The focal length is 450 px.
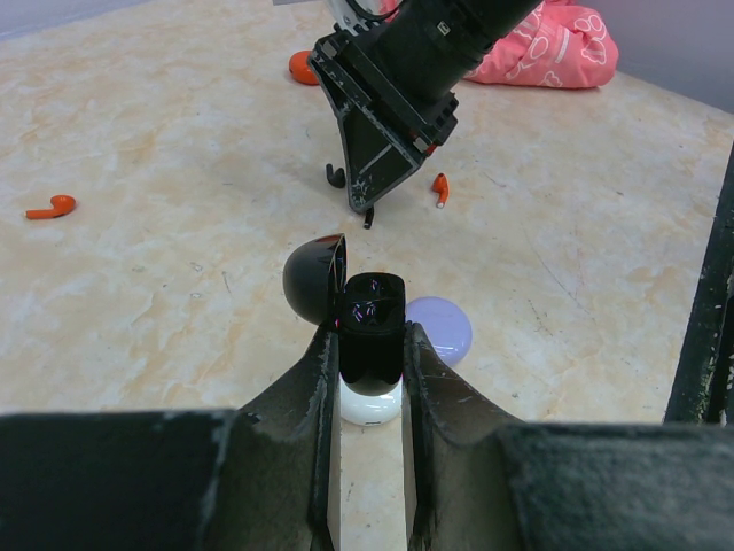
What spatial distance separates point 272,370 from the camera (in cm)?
27.2

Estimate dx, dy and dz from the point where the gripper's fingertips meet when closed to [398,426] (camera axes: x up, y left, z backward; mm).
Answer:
(-68, -14, -109)

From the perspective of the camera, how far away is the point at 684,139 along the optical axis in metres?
0.513

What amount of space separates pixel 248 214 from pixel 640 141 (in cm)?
43.6

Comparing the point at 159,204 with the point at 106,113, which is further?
the point at 106,113

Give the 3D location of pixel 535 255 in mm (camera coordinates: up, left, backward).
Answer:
(17, -131, -362)

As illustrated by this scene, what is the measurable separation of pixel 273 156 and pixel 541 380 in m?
0.288

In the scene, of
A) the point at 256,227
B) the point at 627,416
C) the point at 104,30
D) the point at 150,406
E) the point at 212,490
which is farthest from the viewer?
the point at 104,30

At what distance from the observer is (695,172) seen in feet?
1.544

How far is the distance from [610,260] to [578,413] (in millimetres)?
152

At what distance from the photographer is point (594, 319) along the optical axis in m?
0.327

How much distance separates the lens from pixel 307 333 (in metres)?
0.291

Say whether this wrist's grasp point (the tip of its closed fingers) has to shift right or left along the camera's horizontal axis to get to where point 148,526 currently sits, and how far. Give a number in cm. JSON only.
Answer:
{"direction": "left", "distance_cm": 1.6}

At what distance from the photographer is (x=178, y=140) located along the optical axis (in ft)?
1.319

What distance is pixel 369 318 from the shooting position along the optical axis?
131mm

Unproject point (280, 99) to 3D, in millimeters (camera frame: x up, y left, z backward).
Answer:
(184, 96, -465)

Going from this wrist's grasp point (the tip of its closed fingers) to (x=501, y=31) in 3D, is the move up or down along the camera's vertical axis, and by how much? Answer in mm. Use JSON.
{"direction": "up", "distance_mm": 158}

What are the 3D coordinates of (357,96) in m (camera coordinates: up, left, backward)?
(0.115, 0.010, -0.286)

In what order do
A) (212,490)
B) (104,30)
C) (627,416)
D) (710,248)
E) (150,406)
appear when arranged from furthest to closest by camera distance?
(104,30), (710,248), (627,416), (150,406), (212,490)

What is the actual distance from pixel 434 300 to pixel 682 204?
0.306 metres

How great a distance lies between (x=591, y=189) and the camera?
0.429 meters

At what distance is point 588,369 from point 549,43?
392mm

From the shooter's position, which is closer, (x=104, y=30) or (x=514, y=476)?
(x=514, y=476)

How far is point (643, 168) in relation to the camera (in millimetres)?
464

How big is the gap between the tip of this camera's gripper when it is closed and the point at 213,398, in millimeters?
150

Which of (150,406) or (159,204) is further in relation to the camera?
(159,204)

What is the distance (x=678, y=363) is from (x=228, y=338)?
30.8cm
